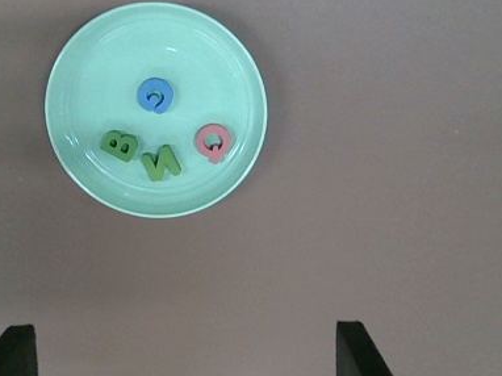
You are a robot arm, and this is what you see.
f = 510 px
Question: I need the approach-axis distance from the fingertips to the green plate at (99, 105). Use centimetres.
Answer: Approximately 32.0 cm

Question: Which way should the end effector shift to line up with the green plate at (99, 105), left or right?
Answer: Left

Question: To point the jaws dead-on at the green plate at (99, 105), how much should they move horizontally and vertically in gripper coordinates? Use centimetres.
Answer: 9.9 cm to the left / 6.1 cm up

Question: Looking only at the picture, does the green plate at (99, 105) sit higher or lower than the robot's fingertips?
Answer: Higher

